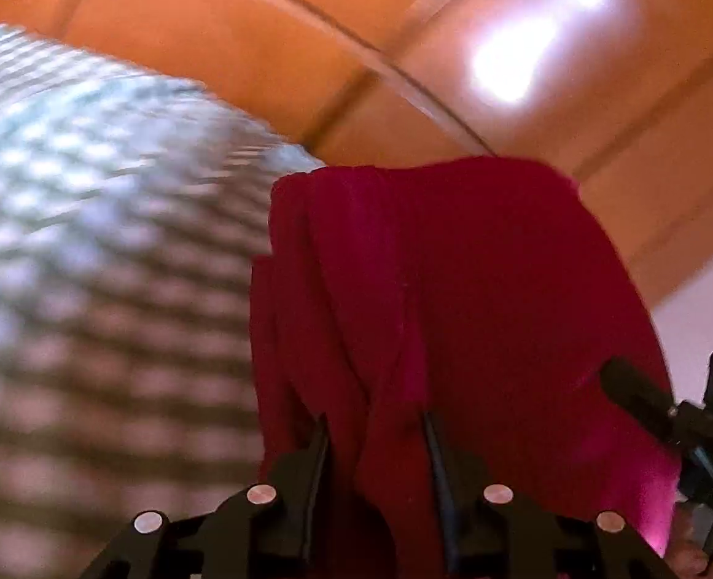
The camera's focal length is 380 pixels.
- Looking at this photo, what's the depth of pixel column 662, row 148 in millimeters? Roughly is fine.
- approximately 529 millimetres
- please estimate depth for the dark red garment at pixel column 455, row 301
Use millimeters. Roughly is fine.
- approximately 144 millimetres
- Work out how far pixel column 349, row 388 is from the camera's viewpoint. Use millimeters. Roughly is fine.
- approximately 113 millimetres
